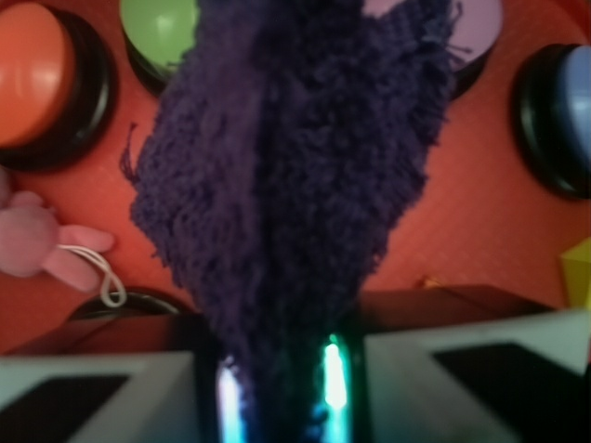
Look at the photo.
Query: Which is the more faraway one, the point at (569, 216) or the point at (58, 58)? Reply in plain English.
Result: Between the point at (569, 216) and the point at (58, 58), the more distant from the lens is the point at (569, 216).
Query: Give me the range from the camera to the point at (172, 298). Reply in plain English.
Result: Along the camera's viewing axis, the point at (172, 298) is 150 millimetres out.
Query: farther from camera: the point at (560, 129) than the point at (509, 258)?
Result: Nope.
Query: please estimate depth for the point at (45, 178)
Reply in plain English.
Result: The camera sees the point at (45, 178) at a depth of 149 millimetres.
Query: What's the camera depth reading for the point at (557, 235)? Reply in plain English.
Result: The distance between the camera and the point at (557, 235) comes out to 164 millimetres.
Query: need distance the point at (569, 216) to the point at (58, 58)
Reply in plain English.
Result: The distance of the point at (569, 216) from the point at (58, 58) is about 269 millimetres.
